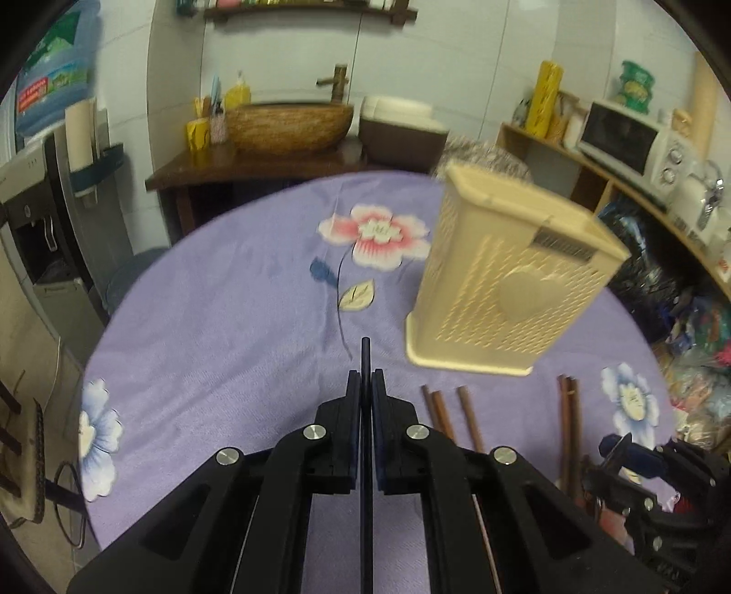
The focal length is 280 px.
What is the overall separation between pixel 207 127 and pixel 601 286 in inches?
42.60

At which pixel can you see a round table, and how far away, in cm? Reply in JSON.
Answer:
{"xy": [219, 320], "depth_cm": 23.7}

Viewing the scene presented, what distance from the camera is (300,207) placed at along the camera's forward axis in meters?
0.399

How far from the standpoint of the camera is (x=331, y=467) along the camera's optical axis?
68 millimetres

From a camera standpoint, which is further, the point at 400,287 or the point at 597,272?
the point at 400,287

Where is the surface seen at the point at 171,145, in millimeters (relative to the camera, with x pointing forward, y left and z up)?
(619, 619, 513)

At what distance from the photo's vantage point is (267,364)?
0.701 ft

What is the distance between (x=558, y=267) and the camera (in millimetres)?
149

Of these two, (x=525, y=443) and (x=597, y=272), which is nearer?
(x=597, y=272)

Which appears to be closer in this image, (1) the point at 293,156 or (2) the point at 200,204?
(1) the point at 293,156

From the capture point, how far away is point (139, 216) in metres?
0.637

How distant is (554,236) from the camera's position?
0.438 feet

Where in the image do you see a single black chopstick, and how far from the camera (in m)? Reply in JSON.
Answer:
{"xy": [366, 361], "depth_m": 0.133}

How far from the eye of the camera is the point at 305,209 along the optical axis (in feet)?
1.303

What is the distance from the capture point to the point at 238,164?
58.6 centimetres

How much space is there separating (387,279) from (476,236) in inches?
6.69

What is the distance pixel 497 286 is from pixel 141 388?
0.938ft

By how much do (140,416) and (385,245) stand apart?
333 mm

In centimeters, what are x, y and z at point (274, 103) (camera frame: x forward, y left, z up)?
(73.9, 31.6, 70.1)
